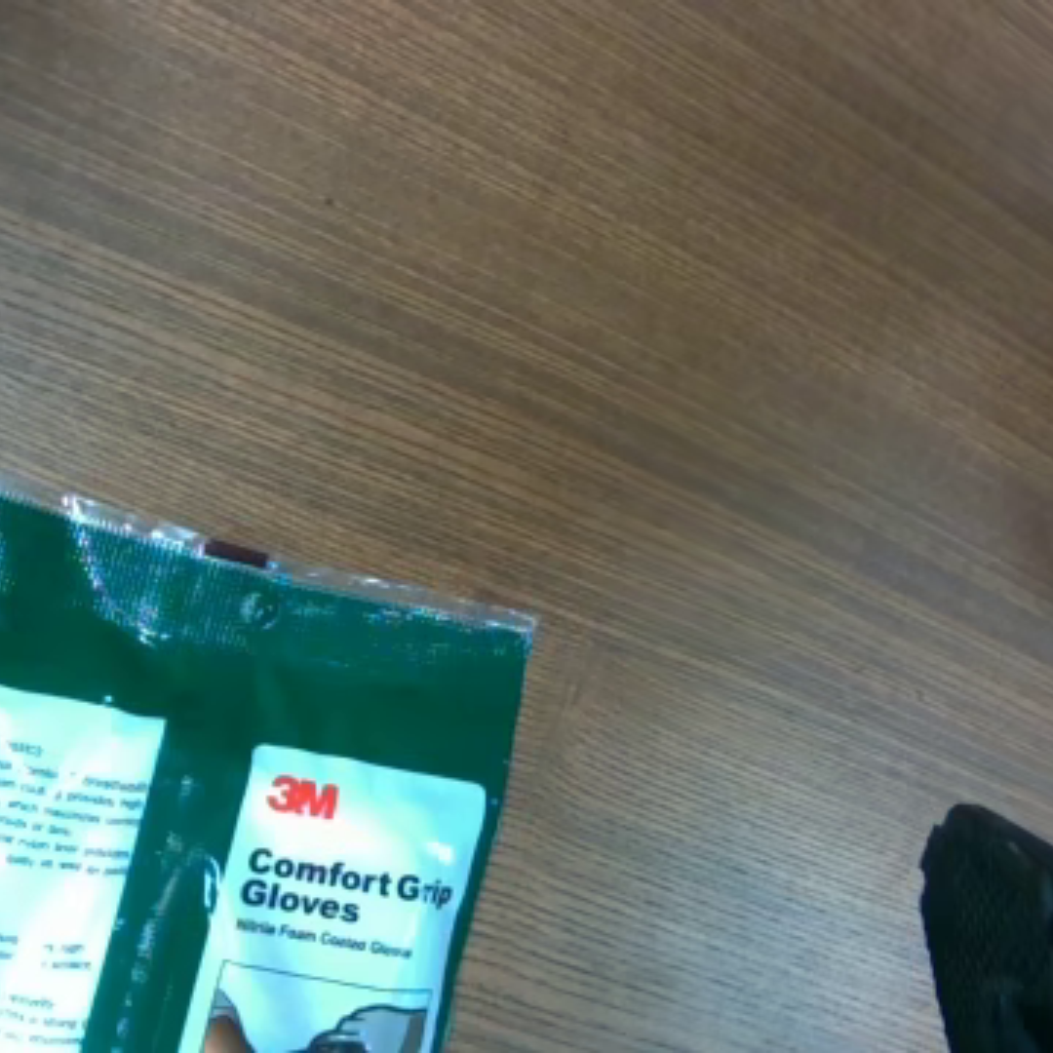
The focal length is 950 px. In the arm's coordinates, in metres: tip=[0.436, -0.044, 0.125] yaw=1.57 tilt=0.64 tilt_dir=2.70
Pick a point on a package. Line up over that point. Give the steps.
Package: at (194, 750)
Where the gripper would land: (266, 738)
Error right in the picture ≈ -0.016 m
Error up in the picture ≈ -0.002 m
Picture right, in the arm's axes = (cos(yaw), sin(yaw)) = (cos(1.57), sin(1.57)) = (0.001, 1.000)
Picture up, in the arm's axes = (-sin(yaw), cos(yaw)) = (-1.000, 0.001)
Move = error right × picture right + error up × picture up = -0.016 × (0.001, 1.000) + (-0.002) × (-1.000, 0.001) = (0.002, -0.016) m
Target = tip + move = (0.436, -0.044) + (0.002, -0.016) = (0.438, -0.060) m
Distance to move = √(0.002² + (-0.016)²) = 0.016 m
Lined up before the move (within 0.02 m)? 0.016 < 0.02, so yes
